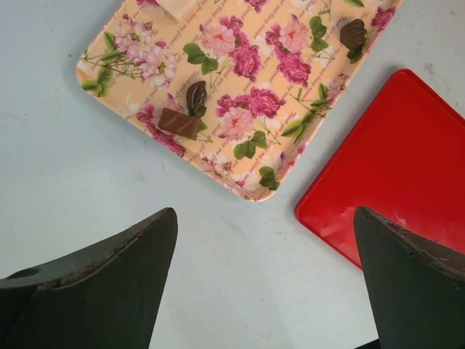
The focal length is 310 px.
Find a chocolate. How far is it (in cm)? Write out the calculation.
Pixel: (176, 123)
Edge pixels: (160, 118), (198, 130)
Span in pixels = √((198 − 160)² + (130 − 118)²) = 40 px
Actual span ≈ 3.6 cm
Depth = focal length × actual span ÷ span in pixels = 310 × 3.6 ÷ 40 = 27.9 cm
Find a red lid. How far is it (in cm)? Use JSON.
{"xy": [415, 167], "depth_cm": 34.1}
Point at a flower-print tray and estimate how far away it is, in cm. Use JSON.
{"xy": [259, 46], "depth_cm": 31.2}
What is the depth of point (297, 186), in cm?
32.1
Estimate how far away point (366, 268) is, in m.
0.131
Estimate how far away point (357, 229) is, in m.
0.144
